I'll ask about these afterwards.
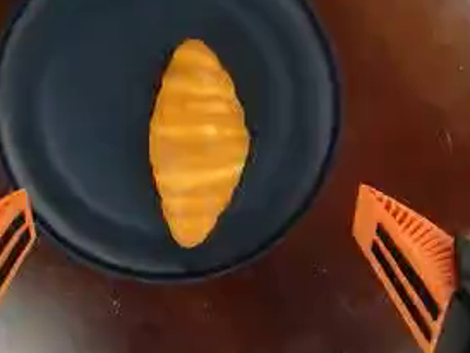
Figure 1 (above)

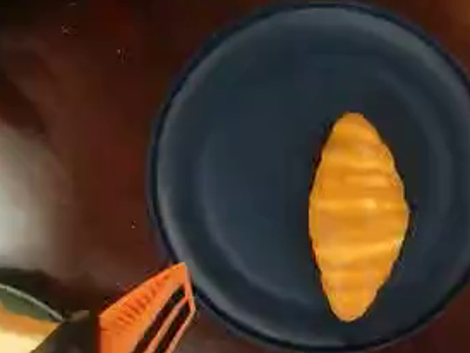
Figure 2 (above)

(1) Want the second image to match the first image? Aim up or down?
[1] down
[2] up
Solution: 1
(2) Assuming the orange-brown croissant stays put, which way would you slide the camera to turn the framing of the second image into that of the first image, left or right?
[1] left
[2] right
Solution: 2
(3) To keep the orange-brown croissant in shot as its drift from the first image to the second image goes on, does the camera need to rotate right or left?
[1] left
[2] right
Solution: 2
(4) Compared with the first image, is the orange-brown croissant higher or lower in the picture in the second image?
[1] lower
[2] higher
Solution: 1
